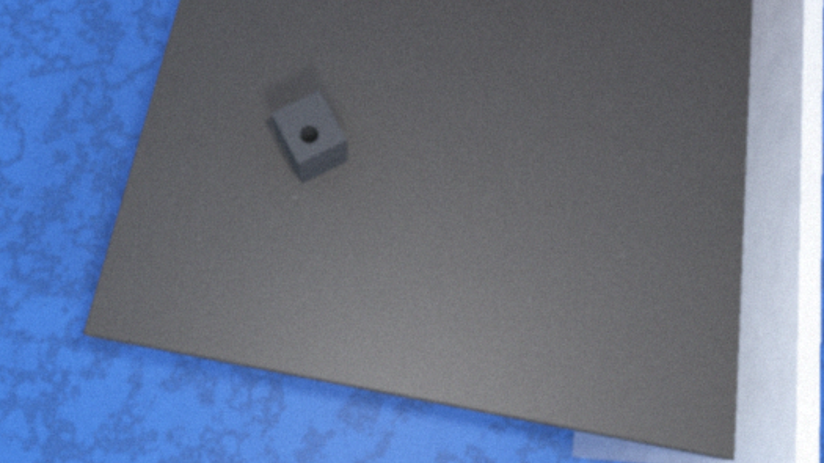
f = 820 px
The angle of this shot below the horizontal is 76 deg.
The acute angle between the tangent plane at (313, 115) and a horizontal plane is 0 deg.
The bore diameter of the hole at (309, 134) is 2.1 cm.
